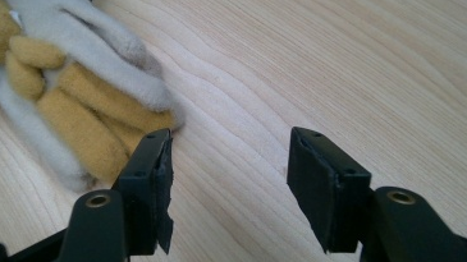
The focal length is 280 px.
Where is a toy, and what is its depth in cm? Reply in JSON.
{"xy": [83, 96], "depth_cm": 15.7}
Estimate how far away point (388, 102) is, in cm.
18.2
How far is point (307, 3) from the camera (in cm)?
22.1
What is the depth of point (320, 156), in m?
0.078
